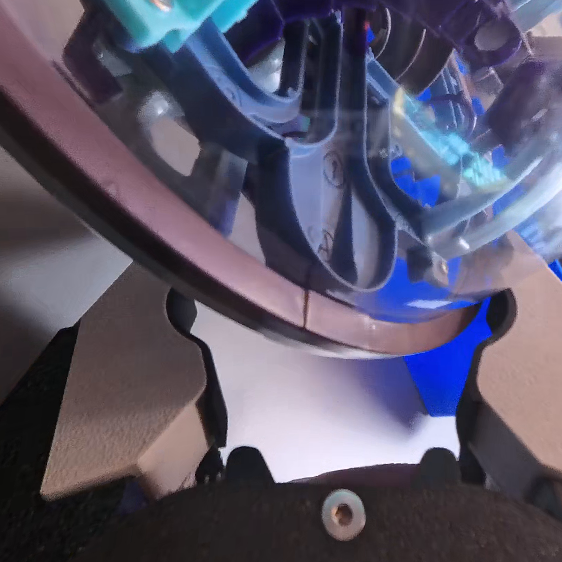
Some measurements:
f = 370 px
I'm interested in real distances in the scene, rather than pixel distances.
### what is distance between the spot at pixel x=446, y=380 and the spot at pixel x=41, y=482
0.231 metres

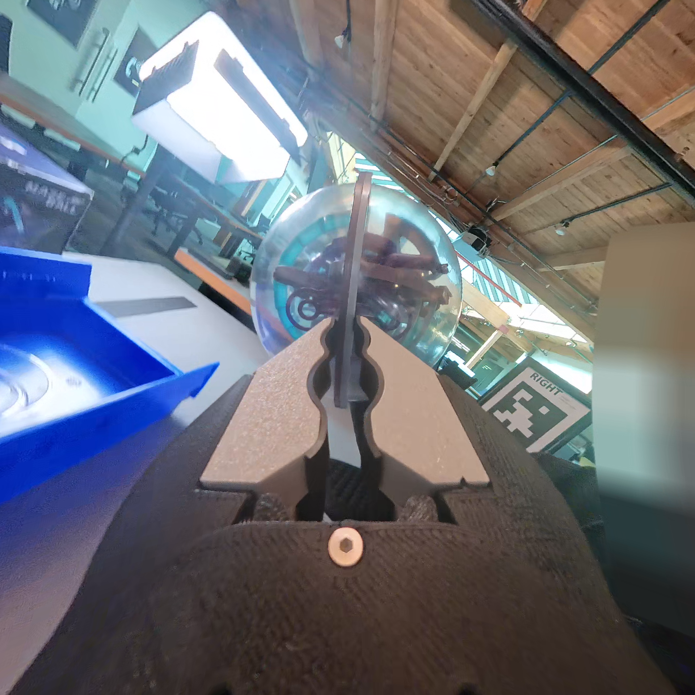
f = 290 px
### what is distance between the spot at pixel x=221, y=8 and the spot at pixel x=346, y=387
6.996 metres

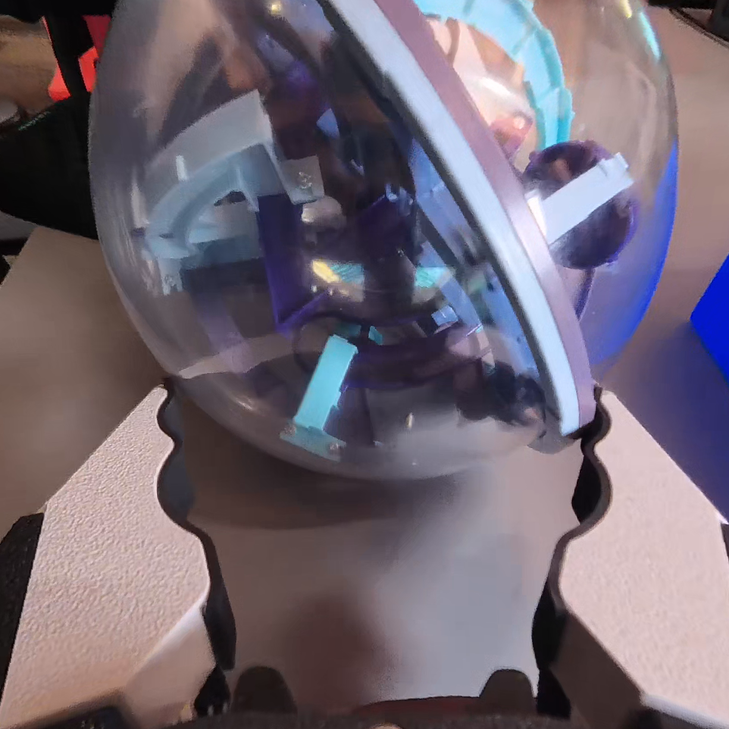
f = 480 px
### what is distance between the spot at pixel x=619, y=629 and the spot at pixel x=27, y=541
0.092 metres

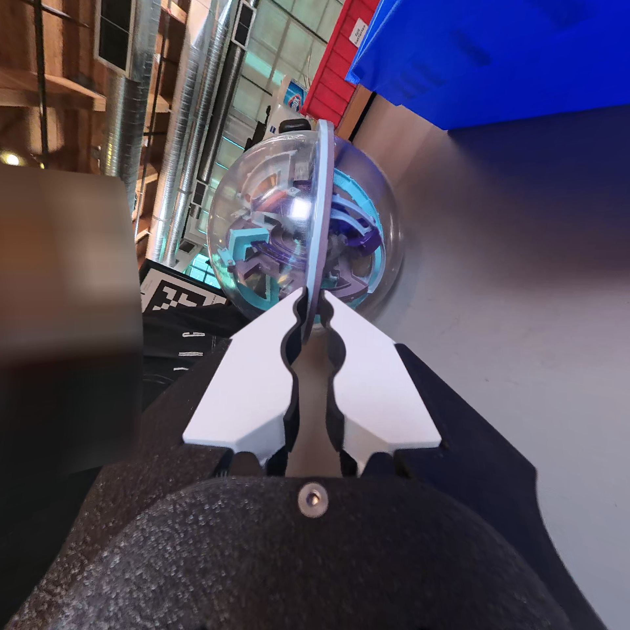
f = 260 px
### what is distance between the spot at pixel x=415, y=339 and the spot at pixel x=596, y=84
0.137 metres

